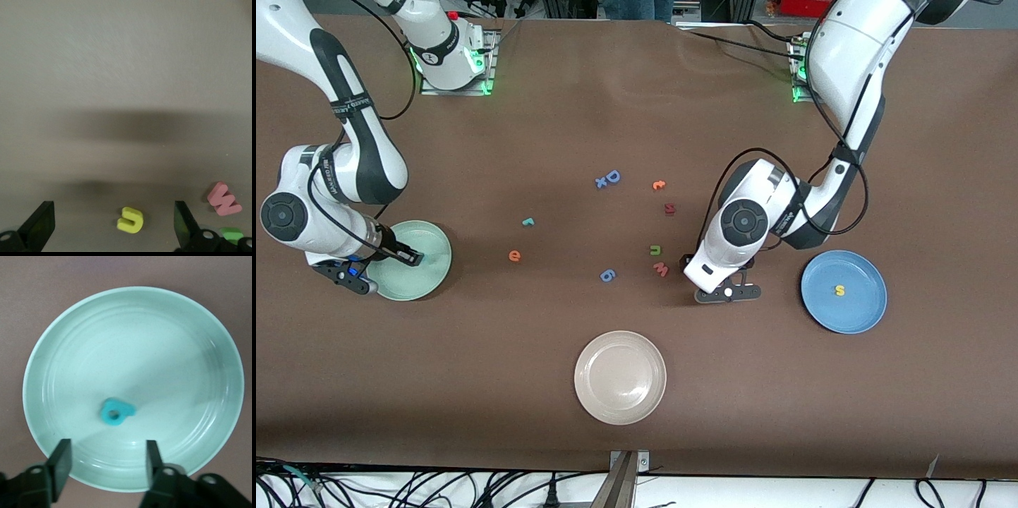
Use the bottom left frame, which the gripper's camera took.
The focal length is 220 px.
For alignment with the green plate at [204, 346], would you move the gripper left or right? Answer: right
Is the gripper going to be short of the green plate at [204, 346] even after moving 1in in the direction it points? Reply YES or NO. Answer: YES
